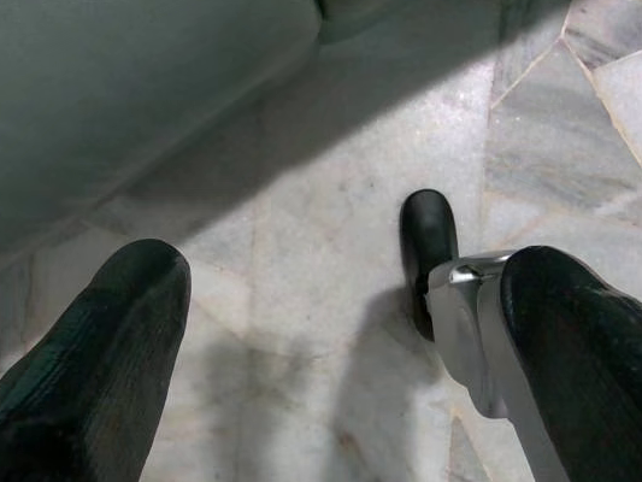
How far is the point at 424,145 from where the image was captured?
63.3 cm

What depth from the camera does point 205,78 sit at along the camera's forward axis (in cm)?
31.7

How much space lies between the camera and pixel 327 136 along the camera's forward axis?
0.645m

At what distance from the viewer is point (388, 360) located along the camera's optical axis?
0.660 m

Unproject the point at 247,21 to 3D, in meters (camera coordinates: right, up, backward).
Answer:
(-0.044, 0.131, -0.290)

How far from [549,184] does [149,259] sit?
2.045 feet

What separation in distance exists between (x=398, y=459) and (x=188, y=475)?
306 millimetres

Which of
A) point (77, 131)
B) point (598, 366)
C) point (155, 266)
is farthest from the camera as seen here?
point (77, 131)

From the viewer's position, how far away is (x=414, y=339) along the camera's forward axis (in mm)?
654

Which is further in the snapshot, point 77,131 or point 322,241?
point 322,241

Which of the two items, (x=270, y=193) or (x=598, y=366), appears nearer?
(x=598, y=366)

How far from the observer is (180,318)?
98 millimetres

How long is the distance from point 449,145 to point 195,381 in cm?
47.6

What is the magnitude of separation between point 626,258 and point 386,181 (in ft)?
1.032

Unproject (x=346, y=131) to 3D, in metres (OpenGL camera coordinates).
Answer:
(0.033, 0.142, -0.641)

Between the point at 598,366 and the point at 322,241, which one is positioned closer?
the point at 598,366

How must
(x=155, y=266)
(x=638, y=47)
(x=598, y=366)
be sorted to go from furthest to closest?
(x=638, y=47)
(x=155, y=266)
(x=598, y=366)

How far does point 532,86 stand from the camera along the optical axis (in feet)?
2.012

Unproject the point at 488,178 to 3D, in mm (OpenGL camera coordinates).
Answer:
(213, 79, -628)

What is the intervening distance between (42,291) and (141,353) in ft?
2.523

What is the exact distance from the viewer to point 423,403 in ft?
2.155

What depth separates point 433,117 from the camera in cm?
62.9
